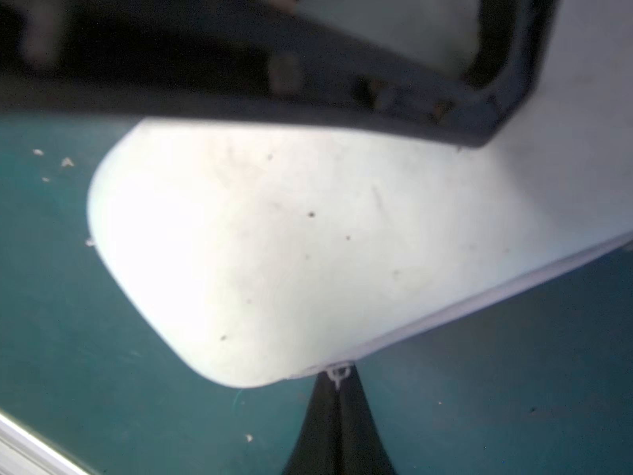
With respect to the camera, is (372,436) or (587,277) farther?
(587,277)

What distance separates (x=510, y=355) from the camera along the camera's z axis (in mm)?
112

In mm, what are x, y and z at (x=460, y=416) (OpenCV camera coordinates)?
(68, 78, 125)

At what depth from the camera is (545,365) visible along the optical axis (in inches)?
4.38

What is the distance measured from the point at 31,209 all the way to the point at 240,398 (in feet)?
0.391

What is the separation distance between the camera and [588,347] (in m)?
0.106

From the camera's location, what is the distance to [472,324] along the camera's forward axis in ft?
0.359

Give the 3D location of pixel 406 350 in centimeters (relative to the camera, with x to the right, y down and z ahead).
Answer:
(4.0, 4.6, 11.8)

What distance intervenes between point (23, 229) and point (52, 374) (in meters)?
0.075

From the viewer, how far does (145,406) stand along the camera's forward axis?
5.81 inches

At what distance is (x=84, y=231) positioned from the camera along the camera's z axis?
11.7 cm

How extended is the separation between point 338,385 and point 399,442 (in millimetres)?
82

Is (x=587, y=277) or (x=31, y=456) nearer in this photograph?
(x=587, y=277)

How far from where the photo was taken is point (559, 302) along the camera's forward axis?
101 mm

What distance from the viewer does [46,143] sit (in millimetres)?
106

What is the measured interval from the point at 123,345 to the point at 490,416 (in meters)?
0.176

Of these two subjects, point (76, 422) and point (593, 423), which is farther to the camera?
point (76, 422)

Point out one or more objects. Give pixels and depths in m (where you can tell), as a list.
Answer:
- off-white sleeve (281, 246)
- worktop (74, 349): 0.141 m
